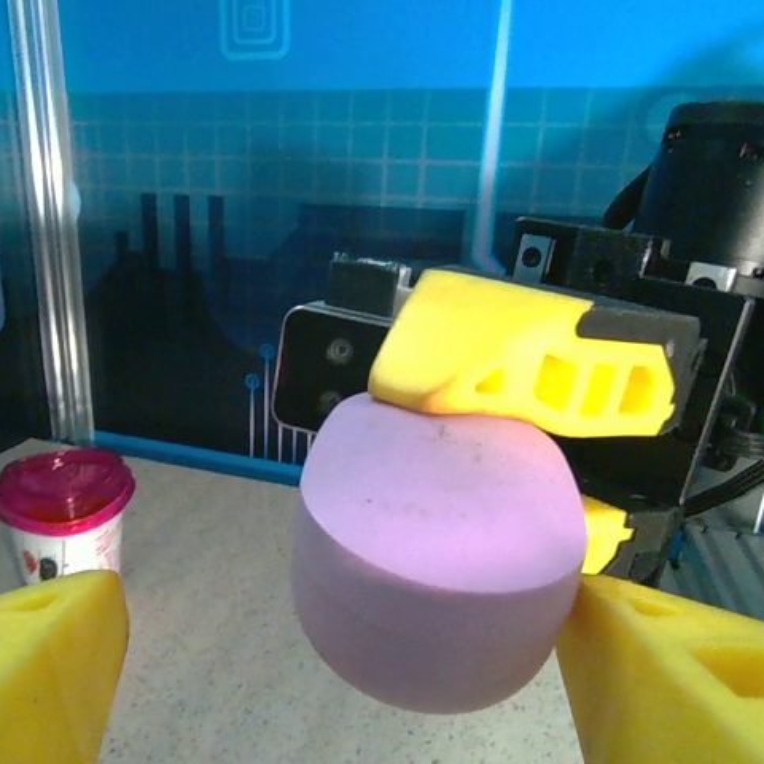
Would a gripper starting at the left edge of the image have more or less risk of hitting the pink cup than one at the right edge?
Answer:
More
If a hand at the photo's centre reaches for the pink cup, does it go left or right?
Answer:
Left
